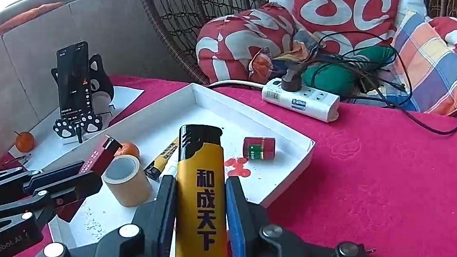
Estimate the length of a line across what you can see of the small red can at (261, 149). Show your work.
Real span ≈ 4.2 cm
Opposite edges: (242, 149), (275, 149)
Span in pixels = 275 - 242 = 33 px
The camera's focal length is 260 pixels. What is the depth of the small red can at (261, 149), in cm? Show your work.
Distance from the camera = focal length · real span / span in pixels = 260 · 4.2 / 33 = 33.1 cm
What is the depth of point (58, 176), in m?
0.181
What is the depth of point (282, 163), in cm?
31.7
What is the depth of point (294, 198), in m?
0.271
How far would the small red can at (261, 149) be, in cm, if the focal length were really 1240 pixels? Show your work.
Distance from the camera = focal length · real span / span in pixels = 1240 · 4.2 / 33 = 157.8 cm
